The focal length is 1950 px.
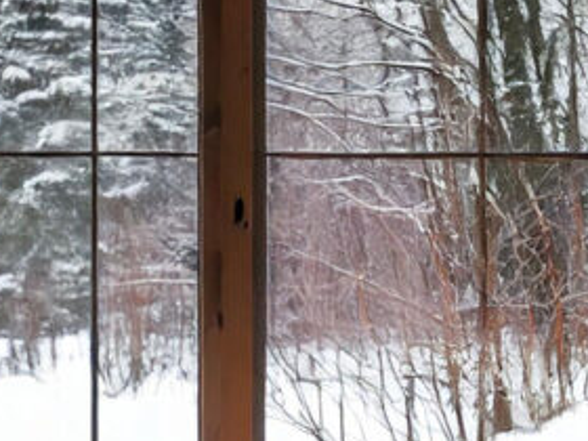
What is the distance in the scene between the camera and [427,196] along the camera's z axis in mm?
5343

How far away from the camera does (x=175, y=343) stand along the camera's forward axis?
5290 mm

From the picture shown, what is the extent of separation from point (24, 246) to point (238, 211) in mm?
589

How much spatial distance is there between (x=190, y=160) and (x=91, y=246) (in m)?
0.36

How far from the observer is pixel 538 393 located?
210 inches

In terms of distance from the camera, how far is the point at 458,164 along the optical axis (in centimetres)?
536

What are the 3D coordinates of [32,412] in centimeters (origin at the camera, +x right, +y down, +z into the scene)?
(-71, 52, 524)

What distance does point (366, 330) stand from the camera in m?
5.31

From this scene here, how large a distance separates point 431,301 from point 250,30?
2.90ft

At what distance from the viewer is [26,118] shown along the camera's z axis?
17.3 ft

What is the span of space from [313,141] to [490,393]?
0.84 metres

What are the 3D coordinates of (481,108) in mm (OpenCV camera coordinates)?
(512, -305, 5371)

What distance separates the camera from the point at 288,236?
5.33 m

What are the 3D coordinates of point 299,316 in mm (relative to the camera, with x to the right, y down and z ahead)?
(14, 261, 5319)

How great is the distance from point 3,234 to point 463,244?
125 cm

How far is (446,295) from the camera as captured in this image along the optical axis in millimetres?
5325

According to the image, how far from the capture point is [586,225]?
5.35 m

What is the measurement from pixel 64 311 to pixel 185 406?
42 centimetres
